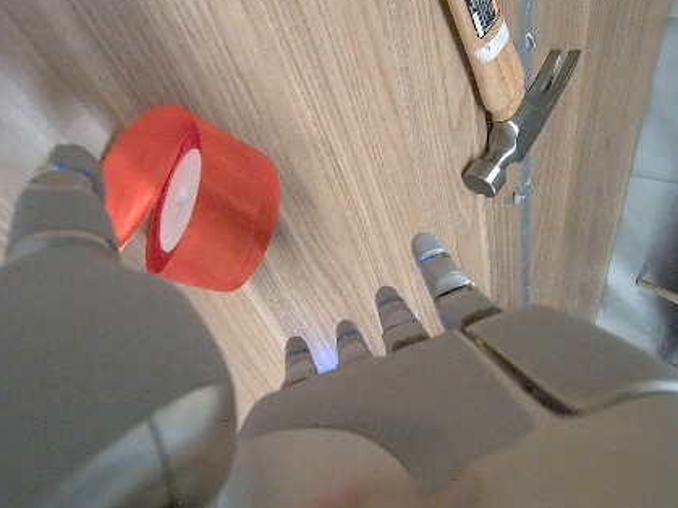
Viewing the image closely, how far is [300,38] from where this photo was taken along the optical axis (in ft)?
0.786

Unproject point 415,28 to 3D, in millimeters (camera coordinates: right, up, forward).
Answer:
(57, 159, 290)

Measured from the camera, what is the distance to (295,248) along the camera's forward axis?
30.7 centimetres

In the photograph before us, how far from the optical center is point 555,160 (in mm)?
497

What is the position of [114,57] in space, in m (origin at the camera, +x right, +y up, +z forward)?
(-0.120, 0.096, 0.183)

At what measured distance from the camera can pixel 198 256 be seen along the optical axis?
176 millimetres

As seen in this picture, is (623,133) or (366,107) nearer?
(366,107)

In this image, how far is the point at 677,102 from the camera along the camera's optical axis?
0.568 metres

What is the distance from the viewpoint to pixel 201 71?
21.1 cm

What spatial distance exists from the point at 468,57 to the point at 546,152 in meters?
0.203

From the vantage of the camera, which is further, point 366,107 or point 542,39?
point 542,39

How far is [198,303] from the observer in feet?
0.892

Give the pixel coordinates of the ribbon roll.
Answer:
[193,194]

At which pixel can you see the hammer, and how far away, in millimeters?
(499,60), 317 millimeters

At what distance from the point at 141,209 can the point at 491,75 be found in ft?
0.970

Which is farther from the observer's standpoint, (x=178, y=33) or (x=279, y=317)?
(x=279, y=317)

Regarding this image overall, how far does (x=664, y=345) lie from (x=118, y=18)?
3.689 ft

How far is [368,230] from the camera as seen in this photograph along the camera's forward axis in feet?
1.146

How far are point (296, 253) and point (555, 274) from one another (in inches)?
21.17
